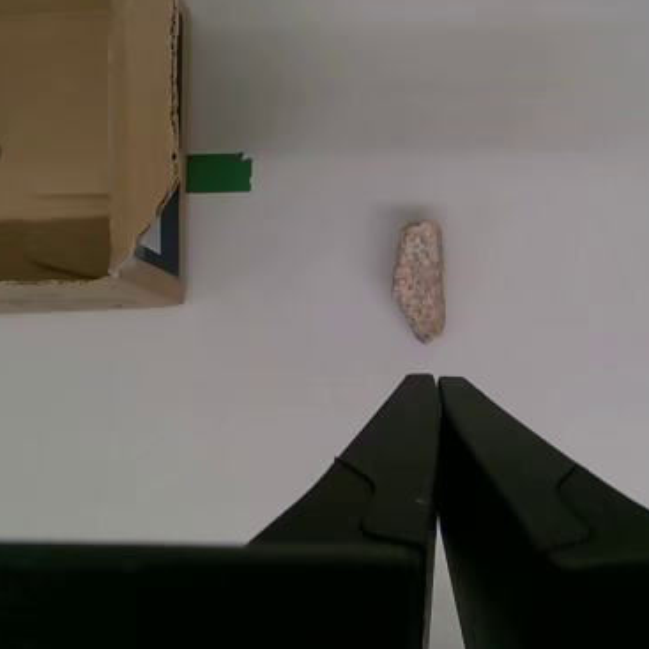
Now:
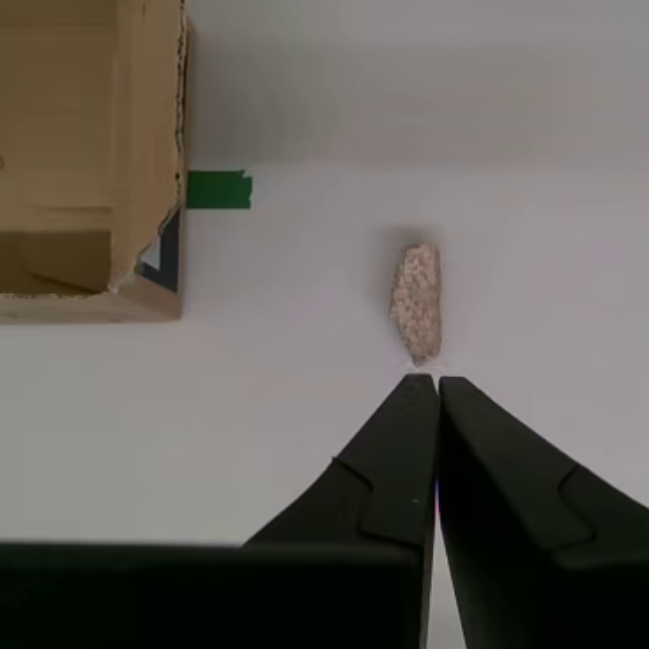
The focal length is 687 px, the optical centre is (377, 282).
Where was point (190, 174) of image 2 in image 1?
[188, 158]
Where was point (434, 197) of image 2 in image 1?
[434, 175]
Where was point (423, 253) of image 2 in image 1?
[425, 231]
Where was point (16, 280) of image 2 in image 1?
[18, 268]
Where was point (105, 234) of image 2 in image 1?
[104, 220]
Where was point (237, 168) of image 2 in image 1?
[237, 151]
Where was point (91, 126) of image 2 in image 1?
[88, 112]
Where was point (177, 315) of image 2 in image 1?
[180, 300]
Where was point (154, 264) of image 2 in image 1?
[155, 248]
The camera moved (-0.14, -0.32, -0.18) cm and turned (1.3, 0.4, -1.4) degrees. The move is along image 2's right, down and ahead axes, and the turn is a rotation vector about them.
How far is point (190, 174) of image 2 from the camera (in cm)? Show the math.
Same point in image 1: (188, 158)
Lens distortion: small
With the camera's turn undone = (188, 158) rotated by (-1.3, -0.4, 1.4) degrees = (186, 169)
Parallax in y = 169 - 174 = -5 px, too small to triangulate
Depth by eye ≈ 44.4 cm
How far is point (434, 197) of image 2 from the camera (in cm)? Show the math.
Same point in image 1: (434, 175)
Lens distortion: small
With the camera's turn undone = (434, 175) rotated by (-1.3, -0.4, 1.4) degrees = (431, 192)
Parallax in y = 192 - 197 = -5 px, too small to triangulate
Depth by eye ≈ 43.8 cm
